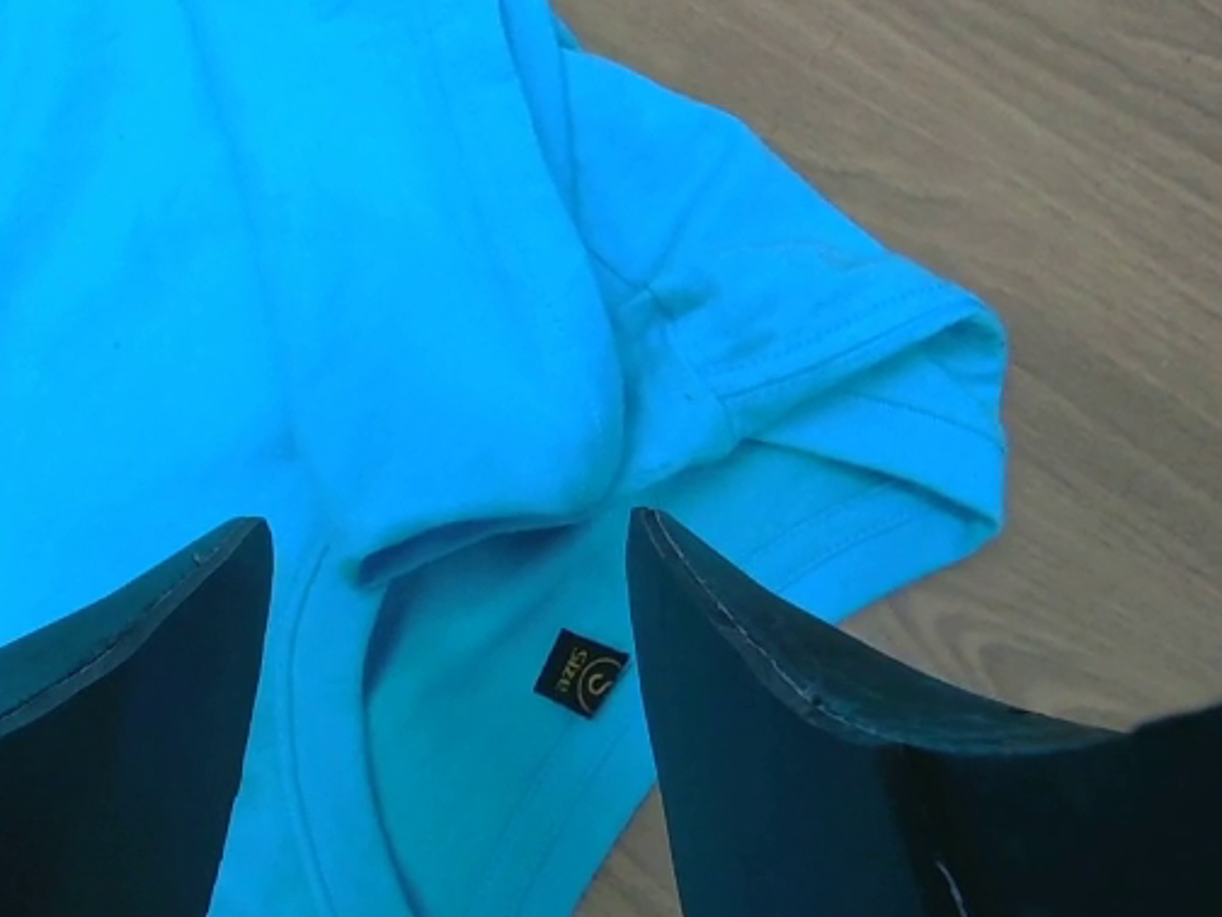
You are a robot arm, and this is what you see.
### the small dark label near [580, 673] broader than 1.1 inches
(Y/N)
N

### Quick one: depth of the small dark label near [580, 673]?
8.7 inches

### I'd like the distance from the camera to the cloth near [166, 188].
9.5 inches

